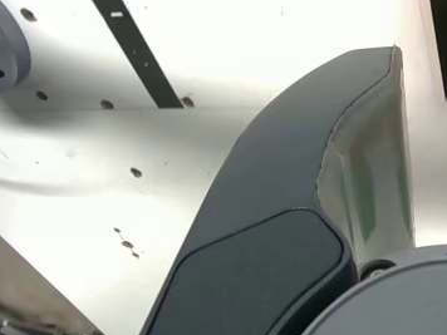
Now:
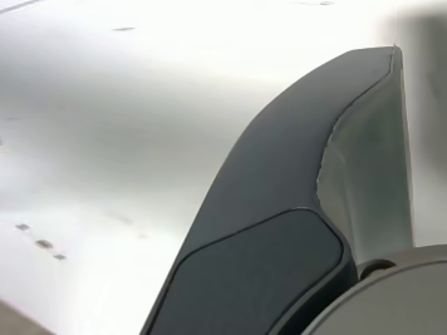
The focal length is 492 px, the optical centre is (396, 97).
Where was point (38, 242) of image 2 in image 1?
[123, 243]
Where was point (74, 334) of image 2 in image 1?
[103, 314]
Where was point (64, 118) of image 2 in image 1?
[208, 170]
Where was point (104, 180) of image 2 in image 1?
hidden
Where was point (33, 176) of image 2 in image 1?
[154, 199]
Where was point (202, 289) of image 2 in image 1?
on the gripper
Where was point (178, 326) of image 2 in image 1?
on the gripper
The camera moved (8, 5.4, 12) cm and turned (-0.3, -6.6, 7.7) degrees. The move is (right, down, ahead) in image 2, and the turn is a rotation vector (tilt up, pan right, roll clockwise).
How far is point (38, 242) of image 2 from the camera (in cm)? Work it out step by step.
Match in image 1: (123, 243)
Lens distortion: too large to triangulate
Estimated depth ≈ 34.8 cm
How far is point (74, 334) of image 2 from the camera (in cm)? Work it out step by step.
Match in image 1: (103, 314)
Lens distortion: small
Without the rotation = (103, 314) rotated by (0.3, 6.6, -7.7) degrees = (204, 331)
Parallax in x = 204 − 74 = 130 px
Pixels from centre = 204 − 396 = -192 px
Depth = (focal length × move right − pixels from centre × move ahead) / parallax = (492 × 8 − (-192) × 12) / 130 = (3936 − (-2304)) / 130 = 6240 / 130 = 48.0 cm
